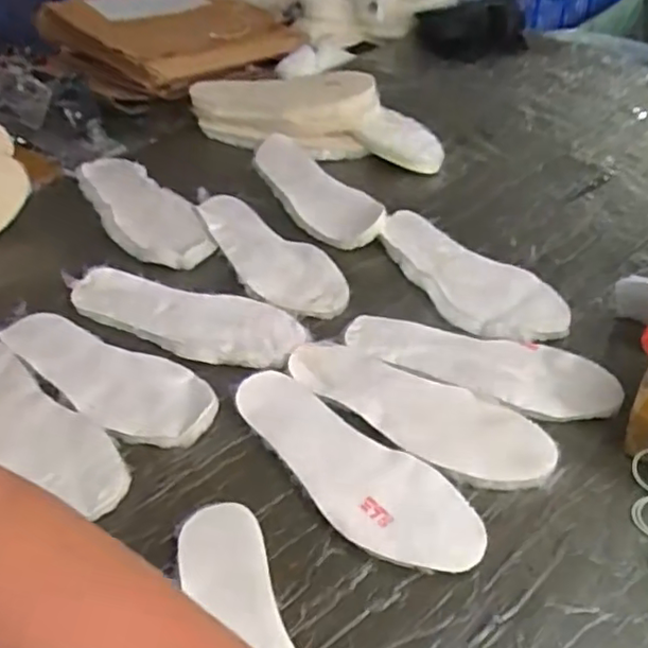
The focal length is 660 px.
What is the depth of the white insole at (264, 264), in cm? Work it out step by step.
Edge pixels: (197, 208), (349, 302)
True size ≈ 21.4 cm
Size in pixels = √((349 - 197)² + (302 - 208)²) = 179 px
Depth = focal length × true size / size in pixels = 660 × 21.4 / 179 = 78.9 cm
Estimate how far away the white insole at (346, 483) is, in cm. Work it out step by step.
Edge pixels: (235, 402), (482, 558)
True size ≈ 25.6 cm
Size in pixels = √((482 - 235)² + (558 - 402)²) = 292 px
Depth = focal length × true size / size in pixels = 660 × 25.6 / 292 = 57.9 cm
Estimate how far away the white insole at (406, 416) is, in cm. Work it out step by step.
Edge pixels: (289, 358), (552, 472)
True size ≈ 27.0 cm
Size in pixels = √((552 - 289)² + (472 - 358)²) = 287 px
Depth = focal length × true size / size in pixels = 660 × 27.0 / 287 = 62.1 cm
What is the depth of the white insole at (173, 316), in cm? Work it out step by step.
Edge pixels: (68, 286), (309, 339)
True size ≈ 26.6 cm
Size in pixels = √((309 - 68)² + (339 - 286)²) = 247 px
Depth = focal length × true size / size in pixels = 660 × 26.6 / 247 = 71.1 cm
